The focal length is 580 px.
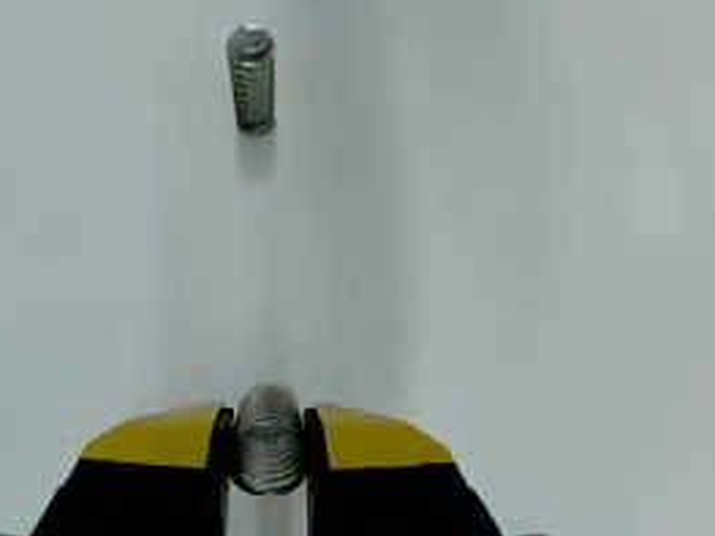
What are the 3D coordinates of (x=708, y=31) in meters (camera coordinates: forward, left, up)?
(0.276, -0.215, 0.124)

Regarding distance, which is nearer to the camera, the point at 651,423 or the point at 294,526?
the point at 294,526

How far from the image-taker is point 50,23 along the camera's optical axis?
22.1cm

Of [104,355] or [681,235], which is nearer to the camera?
[104,355]

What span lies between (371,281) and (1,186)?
0.154m

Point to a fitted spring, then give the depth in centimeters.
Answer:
(251, 77), 17.8 centimeters

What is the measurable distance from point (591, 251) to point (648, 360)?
0.054 metres

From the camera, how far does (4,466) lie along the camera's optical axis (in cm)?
17.8

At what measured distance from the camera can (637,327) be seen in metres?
0.226

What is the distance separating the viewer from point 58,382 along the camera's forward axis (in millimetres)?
189

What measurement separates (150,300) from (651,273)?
0.679 feet

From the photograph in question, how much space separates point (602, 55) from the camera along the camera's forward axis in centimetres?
25.7

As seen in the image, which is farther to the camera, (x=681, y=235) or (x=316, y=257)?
(x=681, y=235)

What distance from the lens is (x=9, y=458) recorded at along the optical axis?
0.179 metres

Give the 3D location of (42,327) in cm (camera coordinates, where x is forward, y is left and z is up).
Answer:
(19.2, 11.6, -2.7)

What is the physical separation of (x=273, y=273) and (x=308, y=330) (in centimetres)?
2.5

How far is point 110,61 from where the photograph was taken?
22.1 cm

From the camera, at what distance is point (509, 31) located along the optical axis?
25.2 cm
